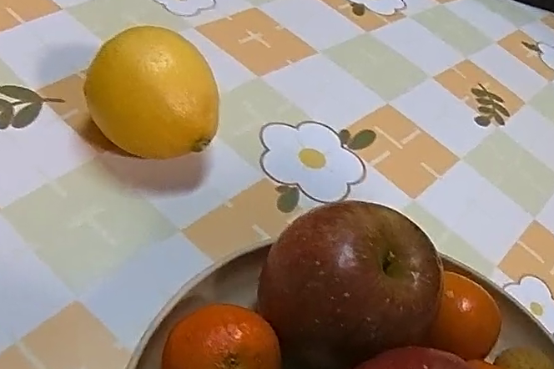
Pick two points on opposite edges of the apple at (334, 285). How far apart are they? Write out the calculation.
Actual size ≈ 6.8 cm
Endpoints: (259, 312), (436, 250)
Size in pixels = √((436 − 259)² + (312 − 250)²) = 188 px
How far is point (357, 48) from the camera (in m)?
0.397
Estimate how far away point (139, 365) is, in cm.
19.0
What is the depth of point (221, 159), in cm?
29.5
